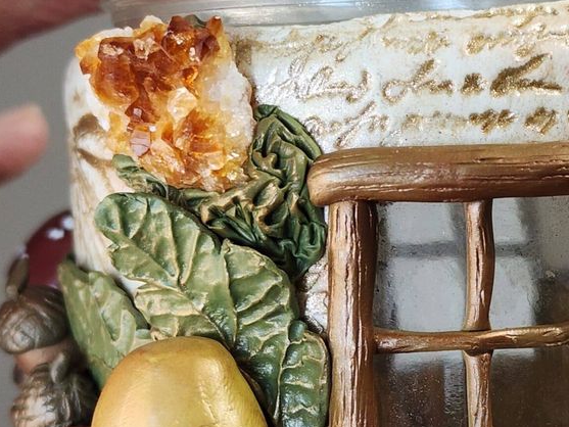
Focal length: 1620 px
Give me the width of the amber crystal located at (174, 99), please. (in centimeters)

2.3 cm

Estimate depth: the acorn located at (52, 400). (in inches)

8.6 in

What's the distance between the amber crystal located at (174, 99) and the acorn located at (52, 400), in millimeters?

50 mm

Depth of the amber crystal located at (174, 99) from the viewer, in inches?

7.6 in

